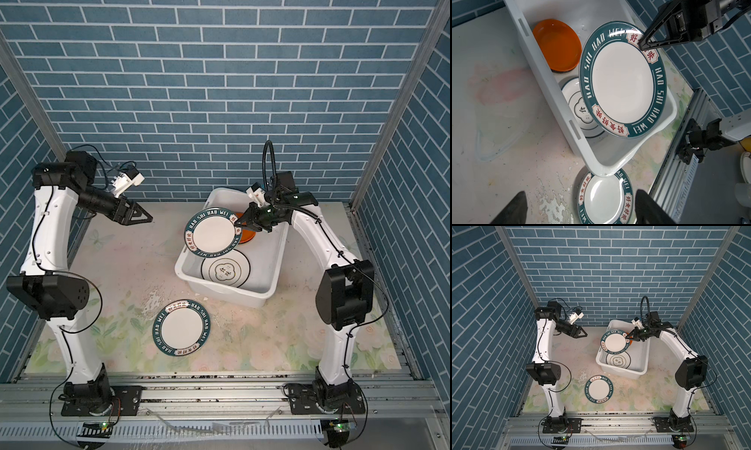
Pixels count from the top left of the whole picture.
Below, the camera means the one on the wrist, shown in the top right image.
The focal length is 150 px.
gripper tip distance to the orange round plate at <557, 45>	42.9 cm.
